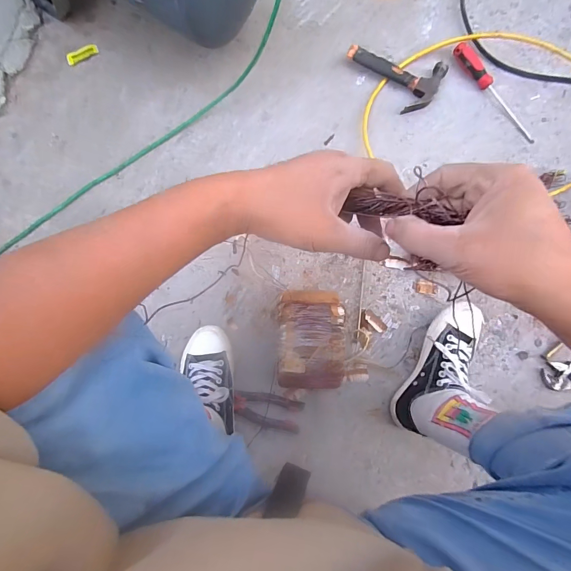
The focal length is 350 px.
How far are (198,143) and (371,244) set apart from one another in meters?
0.57

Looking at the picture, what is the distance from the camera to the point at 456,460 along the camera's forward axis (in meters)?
0.64

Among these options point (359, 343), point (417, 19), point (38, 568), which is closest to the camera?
point (38, 568)

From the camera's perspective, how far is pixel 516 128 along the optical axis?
2.341 ft

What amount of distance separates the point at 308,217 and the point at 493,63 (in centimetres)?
74.8

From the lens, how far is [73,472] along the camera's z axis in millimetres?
260

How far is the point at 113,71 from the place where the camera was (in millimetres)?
733

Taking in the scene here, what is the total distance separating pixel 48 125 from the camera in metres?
0.70

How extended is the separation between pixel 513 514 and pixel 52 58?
3.484 feet

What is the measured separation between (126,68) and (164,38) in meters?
0.10

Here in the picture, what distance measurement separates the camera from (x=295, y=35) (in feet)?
2.40

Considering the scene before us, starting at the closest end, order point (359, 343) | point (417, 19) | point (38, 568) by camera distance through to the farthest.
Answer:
point (38, 568) → point (359, 343) → point (417, 19)

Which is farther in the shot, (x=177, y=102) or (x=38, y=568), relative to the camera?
(x=177, y=102)

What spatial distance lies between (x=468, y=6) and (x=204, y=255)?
76.6cm

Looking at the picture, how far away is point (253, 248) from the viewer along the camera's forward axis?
690 mm

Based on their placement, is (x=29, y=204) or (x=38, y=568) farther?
(x=29, y=204)

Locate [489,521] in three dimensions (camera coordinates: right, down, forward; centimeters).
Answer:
(20.7, 23.9, 35.1)

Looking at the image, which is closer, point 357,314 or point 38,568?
point 38,568

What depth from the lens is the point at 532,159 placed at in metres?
0.70

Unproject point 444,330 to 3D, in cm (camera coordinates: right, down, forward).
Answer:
(28.0, 8.0, 61.1)

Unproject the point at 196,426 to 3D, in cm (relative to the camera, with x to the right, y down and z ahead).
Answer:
(-8.9, 14.1, 34.7)

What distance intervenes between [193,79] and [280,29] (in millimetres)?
211

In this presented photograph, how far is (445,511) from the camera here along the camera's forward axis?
38.4 cm
